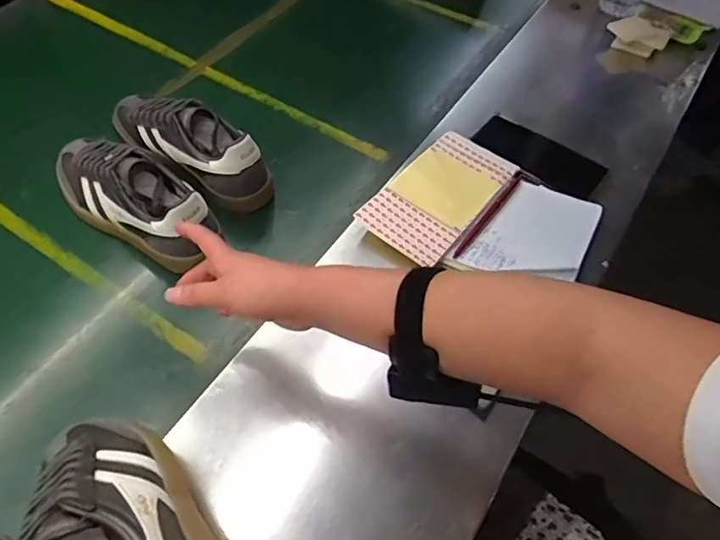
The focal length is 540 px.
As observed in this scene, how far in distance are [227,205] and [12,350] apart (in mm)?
294

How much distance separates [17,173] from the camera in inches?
36.09

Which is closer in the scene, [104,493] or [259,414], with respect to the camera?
[104,493]

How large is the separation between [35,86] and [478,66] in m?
0.727

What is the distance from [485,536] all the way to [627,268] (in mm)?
931

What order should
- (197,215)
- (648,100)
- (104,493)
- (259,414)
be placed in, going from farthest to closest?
(648,100) → (197,215) → (259,414) → (104,493)

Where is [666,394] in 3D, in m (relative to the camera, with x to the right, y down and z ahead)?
(0.167, 0.068, 0.295)

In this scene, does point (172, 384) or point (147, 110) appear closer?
point (172, 384)

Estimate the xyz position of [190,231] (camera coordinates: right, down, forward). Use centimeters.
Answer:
(-14.4, -3.2, 45.6)

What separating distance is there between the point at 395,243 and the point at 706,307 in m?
0.915

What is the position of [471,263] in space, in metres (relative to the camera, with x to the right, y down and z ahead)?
(0.120, -0.007, 0.584)

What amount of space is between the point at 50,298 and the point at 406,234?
436mm

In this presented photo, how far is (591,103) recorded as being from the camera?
34.38 inches

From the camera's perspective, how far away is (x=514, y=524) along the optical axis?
523 mm

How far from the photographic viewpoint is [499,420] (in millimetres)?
486

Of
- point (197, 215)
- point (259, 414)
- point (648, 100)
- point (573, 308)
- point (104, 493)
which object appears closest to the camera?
point (573, 308)

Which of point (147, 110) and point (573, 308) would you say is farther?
point (147, 110)

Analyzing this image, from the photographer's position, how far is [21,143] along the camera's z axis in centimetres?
91.2

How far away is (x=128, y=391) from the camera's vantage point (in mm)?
577

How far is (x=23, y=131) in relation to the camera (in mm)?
909

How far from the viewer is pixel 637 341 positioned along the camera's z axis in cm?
30.2

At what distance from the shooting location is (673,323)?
0.298 metres

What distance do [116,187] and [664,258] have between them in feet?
3.579
